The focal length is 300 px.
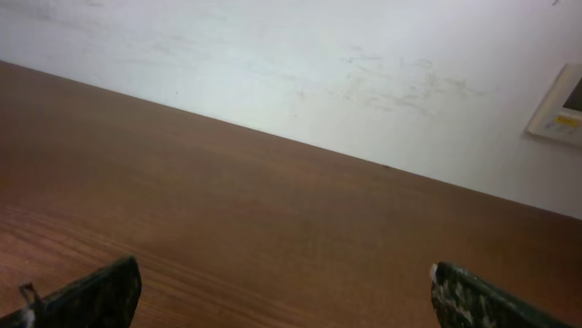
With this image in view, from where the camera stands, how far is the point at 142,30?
608 millimetres

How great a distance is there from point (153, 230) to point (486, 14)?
1.945 ft

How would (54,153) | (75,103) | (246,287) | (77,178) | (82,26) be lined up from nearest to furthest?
(246,287)
(77,178)
(54,153)
(75,103)
(82,26)

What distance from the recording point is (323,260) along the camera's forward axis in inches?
13.95

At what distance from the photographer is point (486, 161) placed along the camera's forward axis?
1.924 feet

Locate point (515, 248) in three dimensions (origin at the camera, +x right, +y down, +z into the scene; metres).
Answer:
(0.347, 0.130, 0.462)

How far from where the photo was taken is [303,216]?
16.49 inches

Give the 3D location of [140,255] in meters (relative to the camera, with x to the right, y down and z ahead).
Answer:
(-0.153, 0.093, 0.303)

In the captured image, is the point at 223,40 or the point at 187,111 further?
the point at 187,111

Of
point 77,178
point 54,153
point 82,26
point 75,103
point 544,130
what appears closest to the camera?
point 77,178

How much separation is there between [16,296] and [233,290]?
0.580ft

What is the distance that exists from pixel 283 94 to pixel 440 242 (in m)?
0.39

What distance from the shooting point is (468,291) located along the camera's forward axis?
7.7cm

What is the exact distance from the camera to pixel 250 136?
618mm

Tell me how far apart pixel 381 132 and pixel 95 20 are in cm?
63.5

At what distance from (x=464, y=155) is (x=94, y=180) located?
634 mm

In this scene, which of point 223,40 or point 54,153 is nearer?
point 54,153

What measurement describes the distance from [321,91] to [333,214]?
0.27 metres

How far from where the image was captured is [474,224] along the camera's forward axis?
0.50 m

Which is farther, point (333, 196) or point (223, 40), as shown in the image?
point (223, 40)

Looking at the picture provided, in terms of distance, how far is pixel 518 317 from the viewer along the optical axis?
62 mm

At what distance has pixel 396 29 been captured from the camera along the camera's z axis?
521 mm

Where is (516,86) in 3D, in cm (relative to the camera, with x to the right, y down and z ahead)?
(39.6, -13.6, 52.2)
